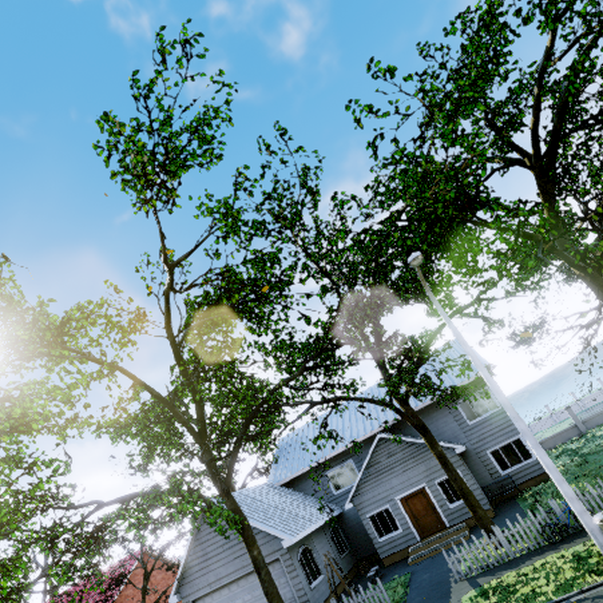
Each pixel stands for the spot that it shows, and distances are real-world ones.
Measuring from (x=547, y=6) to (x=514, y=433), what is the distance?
20.9 metres

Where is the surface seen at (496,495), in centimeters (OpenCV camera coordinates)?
(1037, 1042, 2258)

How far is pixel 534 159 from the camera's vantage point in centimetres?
1302

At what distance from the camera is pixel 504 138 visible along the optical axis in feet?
46.8

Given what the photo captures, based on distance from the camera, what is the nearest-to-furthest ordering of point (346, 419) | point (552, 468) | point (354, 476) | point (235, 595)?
point (552, 468) < point (235, 595) < point (354, 476) < point (346, 419)

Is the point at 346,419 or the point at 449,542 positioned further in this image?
the point at 346,419

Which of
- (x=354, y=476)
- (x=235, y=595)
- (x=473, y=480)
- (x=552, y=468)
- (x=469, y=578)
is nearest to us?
(x=552, y=468)

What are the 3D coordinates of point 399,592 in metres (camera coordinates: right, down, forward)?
(3.74, 11.25, 15.85)

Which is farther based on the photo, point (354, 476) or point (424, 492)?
point (354, 476)

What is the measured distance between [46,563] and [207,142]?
189 ft

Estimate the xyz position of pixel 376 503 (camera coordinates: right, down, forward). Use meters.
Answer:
(3.91, 10.69, 21.97)

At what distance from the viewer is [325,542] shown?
21.8 m

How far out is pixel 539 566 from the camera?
1227 centimetres

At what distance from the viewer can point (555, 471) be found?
36.1 feet

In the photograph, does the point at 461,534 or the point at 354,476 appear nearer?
the point at 461,534

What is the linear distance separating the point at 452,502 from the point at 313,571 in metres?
7.61

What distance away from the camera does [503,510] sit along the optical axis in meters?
20.8

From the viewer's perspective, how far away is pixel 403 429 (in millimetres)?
25390

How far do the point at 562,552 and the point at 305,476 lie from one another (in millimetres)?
16423

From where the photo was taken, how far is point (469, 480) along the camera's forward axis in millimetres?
20875

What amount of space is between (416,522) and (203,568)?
10681 mm

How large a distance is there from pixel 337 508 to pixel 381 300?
53.3 ft

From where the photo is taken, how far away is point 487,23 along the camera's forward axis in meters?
8.73
